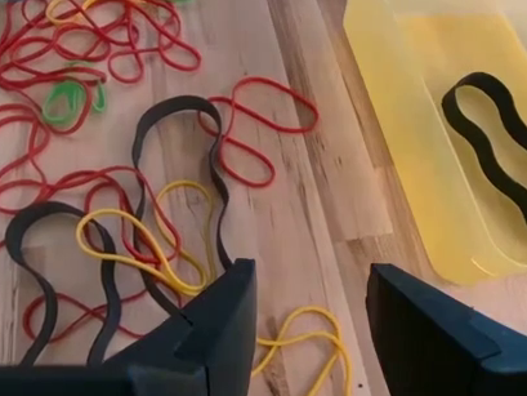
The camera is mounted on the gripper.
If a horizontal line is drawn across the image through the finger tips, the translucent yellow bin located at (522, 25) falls above it.
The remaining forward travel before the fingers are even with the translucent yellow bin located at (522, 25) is 12.3 inches.
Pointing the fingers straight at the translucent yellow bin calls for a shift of 8.3 inches to the right and 2.9 inches up.
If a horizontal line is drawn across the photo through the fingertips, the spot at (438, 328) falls below it.
